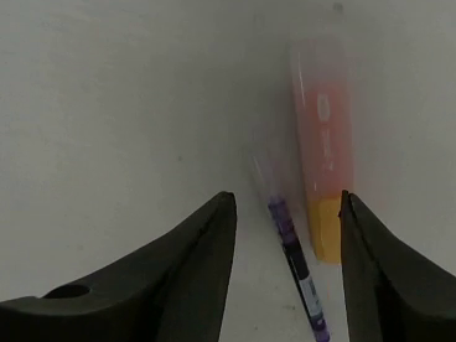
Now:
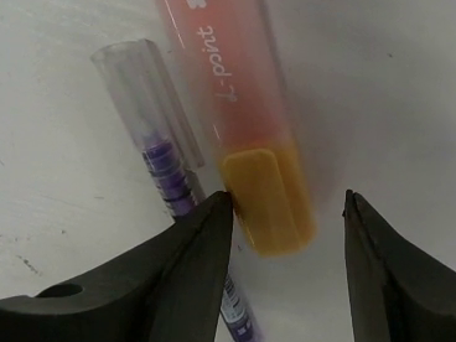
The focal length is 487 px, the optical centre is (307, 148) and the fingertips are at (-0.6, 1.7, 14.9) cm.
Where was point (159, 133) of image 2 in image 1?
[279, 193]
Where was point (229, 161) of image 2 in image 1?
[322, 206]
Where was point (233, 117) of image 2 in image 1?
[328, 179]
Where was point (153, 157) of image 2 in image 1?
[274, 208]
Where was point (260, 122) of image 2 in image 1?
[341, 180]
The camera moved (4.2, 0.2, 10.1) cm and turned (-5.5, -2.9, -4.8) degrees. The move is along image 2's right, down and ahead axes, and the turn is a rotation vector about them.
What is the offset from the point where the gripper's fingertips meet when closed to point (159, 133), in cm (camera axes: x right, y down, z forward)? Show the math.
Same point in image 1: (279, 193)
Lens distortion: small
Corrected for the turn = (279, 193) rotated by (5.5, 2.9, 4.8) degrees = (302, 145)
Parallax in x = 302 - 159 = 143 px
Pixels from centre = 302 - 307 = -5 px
Depth = (focal length · move right - pixels from centre · move ahead) / parallax = (487 · 4.2 - (-5) · 10.1) / 143 = (2045.4 - (-50.5)) / 143 = 2095.9 / 143 = 14.7 cm
Right of the camera = (x - centre x) · depth / focal length = (159 - 307) · 14.7 / 487 = -4.5 cm
Down from the camera = (y - centre y) · depth / focal length = (133 - 148) · 14.7 / 487 = -0.5 cm
From the fingertips = (right, down, depth) - fingertips = (-4.5, -0.5, 14.7) - (-0.6, 1.7, 14.9) = (-3.9, -2.2, -0.2) cm
Between the fingers? maybe
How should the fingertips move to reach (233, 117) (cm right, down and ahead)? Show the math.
Same point in image 1: (328, 179)
Lens distortion: small
Corrected for the turn = (328, 179) rotated by (5.5, 2.9, 4.8) degrees = (352, 135)
Parallax in x = 352 - 233 = 119 px
Pixels from centre = 352 - 307 = 45 px
Depth = (focal length · move right - pixels from centre · move ahead) / parallax = (487 · 4.2 - 45 · 10.1) / 119 = (2045.4 - 454.5) / 119 = 1590.9 / 119 = 13.4 cm
Right of the camera = (x - centre x) · depth / focal length = (233 - 307) · 13.4 / 487 = -2.0 cm
Down from the camera = (y - centre y) · depth / focal length = (117 - 148) · 13.4 / 487 = -0.9 cm
From the fingertips = (right, down, depth) - fingertips = (-2.0, -0.9, 13.4) - (-0.6, 1.7, 14.9) = (-1.4, -2.6, -1.5) cm
Between the fingers? no
